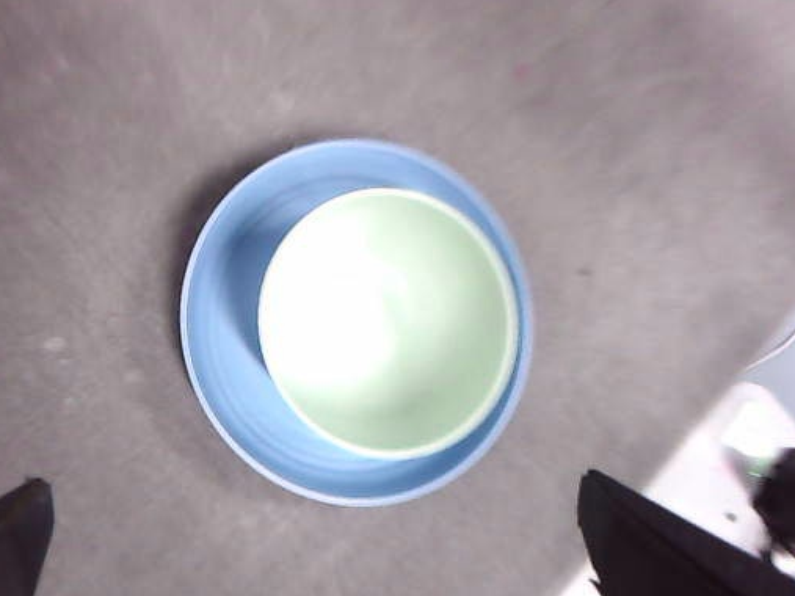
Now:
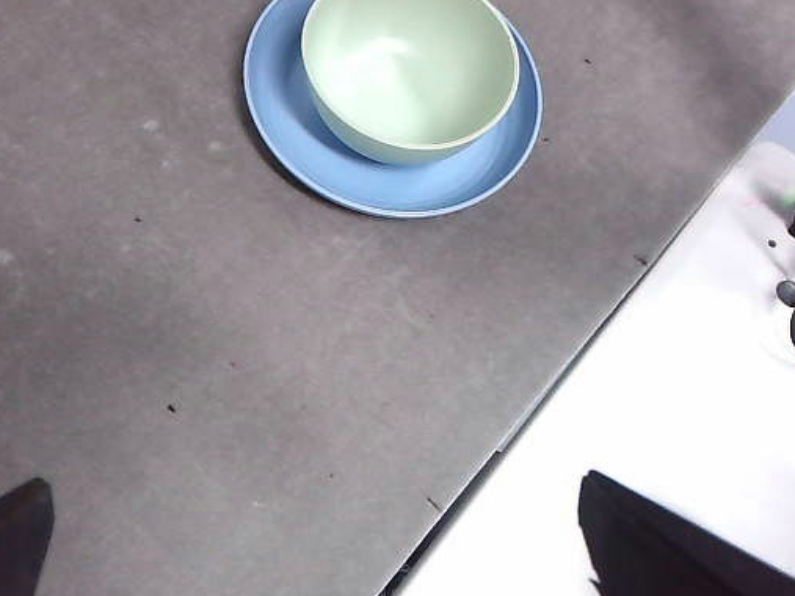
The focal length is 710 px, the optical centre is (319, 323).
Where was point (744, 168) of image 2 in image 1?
[719, 422]
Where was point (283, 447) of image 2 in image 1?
out of view
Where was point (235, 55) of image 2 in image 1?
[173, 246]
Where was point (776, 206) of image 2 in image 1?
[743, 474]
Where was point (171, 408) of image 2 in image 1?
out of view
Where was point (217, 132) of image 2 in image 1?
[138, 356]
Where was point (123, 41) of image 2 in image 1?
[22, 215]
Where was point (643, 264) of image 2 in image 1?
hidden
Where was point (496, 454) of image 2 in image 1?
out of view
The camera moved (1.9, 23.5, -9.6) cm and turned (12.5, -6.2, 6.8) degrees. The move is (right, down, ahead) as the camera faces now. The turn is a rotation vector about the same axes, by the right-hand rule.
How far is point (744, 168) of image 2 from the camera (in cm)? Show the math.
Same point in image 1: (719, 422)
Lens distortion: small
With the camera's turn undone = (719, 422) rotated by (-12.5, 6.2, -6.8) degrees = (872, 541)
Parallax in y = 541 - 168 = 373 px
Pixels from centre = 541 - 323 = 218 px
Depth = (focal length × move down - pixels from centre × move ahead) / parallax = (710 × 23.5 - 218 × (-9.6)) / 373 = (16685 - (-2092.8)) / 373 = 18777.8 / 373 = 50.3 cm
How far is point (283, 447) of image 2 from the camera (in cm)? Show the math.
Same point in image 1: out of view, so can't triangulate
Estimated depth ≈ 40.5 cm
